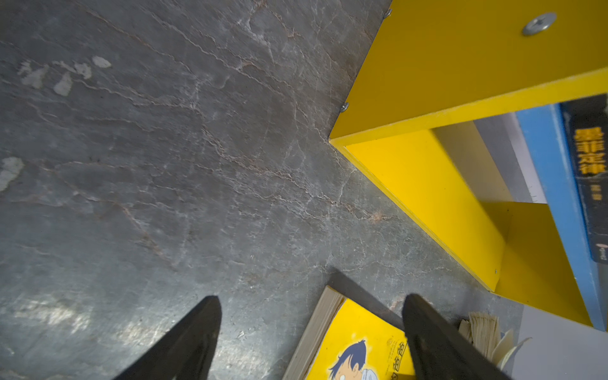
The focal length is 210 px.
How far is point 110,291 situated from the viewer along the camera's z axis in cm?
12.6

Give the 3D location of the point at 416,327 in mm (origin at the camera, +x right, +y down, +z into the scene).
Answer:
(42, 52, 84)

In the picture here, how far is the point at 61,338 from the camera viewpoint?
0.116 metres

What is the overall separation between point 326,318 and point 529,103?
193 mm

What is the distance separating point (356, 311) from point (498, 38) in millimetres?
211

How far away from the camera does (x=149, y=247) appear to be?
0.136m

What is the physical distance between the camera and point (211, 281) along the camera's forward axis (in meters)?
0.156

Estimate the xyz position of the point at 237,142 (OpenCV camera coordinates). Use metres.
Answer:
(-0.054, -0.032, 0.164)

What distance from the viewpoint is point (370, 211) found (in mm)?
246

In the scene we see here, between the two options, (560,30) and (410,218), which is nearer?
(560,30)

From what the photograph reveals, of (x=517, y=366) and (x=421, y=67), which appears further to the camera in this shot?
(x=517, y=366)

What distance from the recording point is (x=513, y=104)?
3.87 inches

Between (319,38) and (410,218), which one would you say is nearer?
(319,38)

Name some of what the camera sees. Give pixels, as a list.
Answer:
- black book (589,171)

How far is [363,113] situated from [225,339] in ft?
0.661

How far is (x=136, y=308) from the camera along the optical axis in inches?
5.23

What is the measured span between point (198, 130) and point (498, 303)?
2.222 feet

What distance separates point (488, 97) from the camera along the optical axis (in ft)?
0.336
